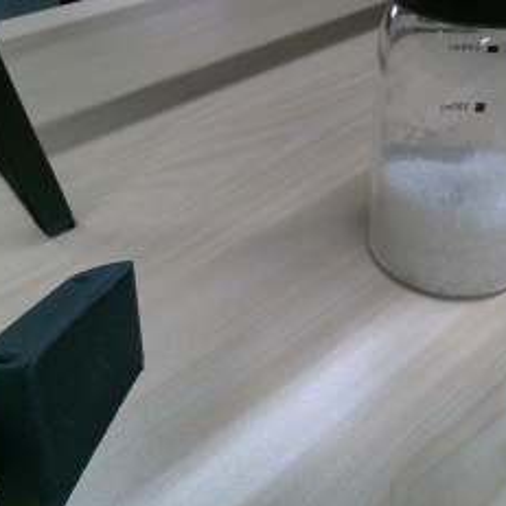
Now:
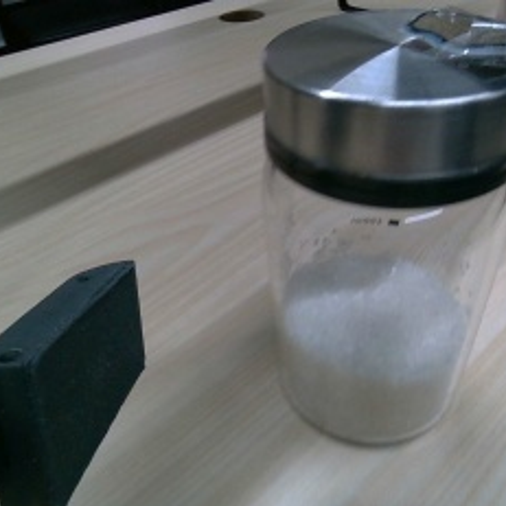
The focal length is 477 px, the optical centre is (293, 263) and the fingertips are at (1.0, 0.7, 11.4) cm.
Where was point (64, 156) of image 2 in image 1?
[150, 80]
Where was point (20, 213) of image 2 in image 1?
[117, 124]
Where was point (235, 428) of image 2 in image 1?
[329, 284]
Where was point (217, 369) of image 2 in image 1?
[309, 241]
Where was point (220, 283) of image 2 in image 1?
[306, 178]
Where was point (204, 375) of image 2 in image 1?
[298, 246]
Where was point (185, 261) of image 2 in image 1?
[272, 161]
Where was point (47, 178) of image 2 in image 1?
[138, 97]
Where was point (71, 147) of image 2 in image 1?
[155, 73]
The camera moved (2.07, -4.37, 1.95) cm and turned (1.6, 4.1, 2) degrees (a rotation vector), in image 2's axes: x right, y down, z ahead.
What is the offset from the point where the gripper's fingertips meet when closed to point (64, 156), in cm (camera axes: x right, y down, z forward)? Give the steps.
Same point in image 1: (150, 80)
Lens distortion: small
Without the rotation = (150, 80) rotated by (-1.6, -4.1, -2) degrees = (107, 97)
Disparity in y = 97 - 156 = -59 px
Pixels from centre = 97 - 263 = -166 px
Depth = (focal length * move down - pixels from centre * move ahead) / disparity = (477 * (-4.37) - (-166) * 1.95) / (-59) = (-2084.49 - (-323.7)) / (-59) = -1760.79 / (-59) = 29.8 cm
Right of the camera = (x - centre x) * depth / focal length = (64 - 293) * 29.8 / 477 = -14.3 cm
Down from the camera = (y - centre y) * depth / focal length = (156 - 263) * 29.8 / 477 = -6.7 cm
Offset = (right, down, depth) - fingertips = (-14.3, -6.7, 29.8) - (1.0, 0.7, 11.4) = (-15.3, -7.4, 18.4) cm
Between the fingers? no
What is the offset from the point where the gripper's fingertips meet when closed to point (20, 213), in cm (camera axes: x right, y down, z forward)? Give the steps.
Same point in image 1: (117, 124)
Lens distortion: small
Without the rotation = (117, 124) rotated by (-1.6, -4.1, -2) degrees = (74, 141)
Disparity in y = 141 - 213 = -72 px
Pixels from centre = 141 - 263 = -122 px
Depth = (focal length * move down - pixels from centre * move ahead) / disparity = (477 * (-4.37) - (-122) * 1.95) / (-72) = (-2084.49 - (-237.9)) / (-72) = -1846.59 / (-72) = 25.6 cm
Right of the camera = (x - centre x) * depth / focal length = (20 - 293) * 25.6 / 477 = -14.7 cm
Down from the camera = (y - centre y) * depth / focal length = (213 - 263) * 25.6 / 477 = -2.7 cm
Offset = (right, down, depth) - fingertips = (-14.7, -2.7, 25.6) - (1.0, 0.7, 11.4) = (-15.7, -3.4, 14.2) cm
Between the fingers? no
